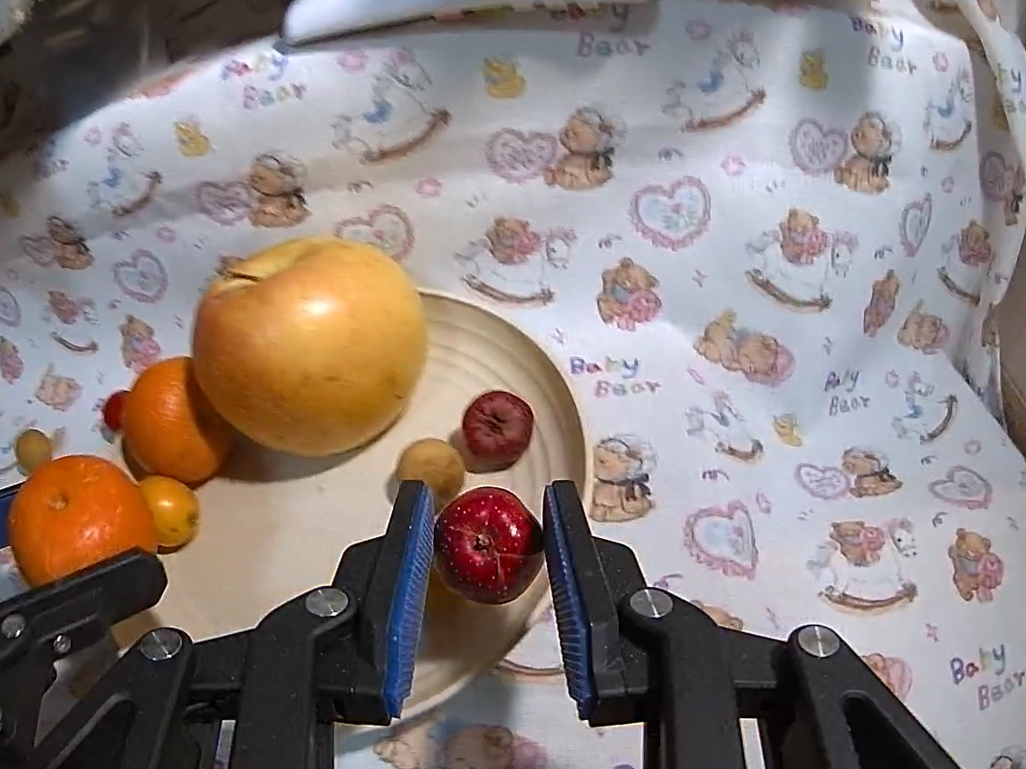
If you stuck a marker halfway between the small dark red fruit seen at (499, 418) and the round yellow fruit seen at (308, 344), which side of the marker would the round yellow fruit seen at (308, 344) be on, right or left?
left
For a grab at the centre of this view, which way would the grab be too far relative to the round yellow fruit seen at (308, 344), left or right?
right
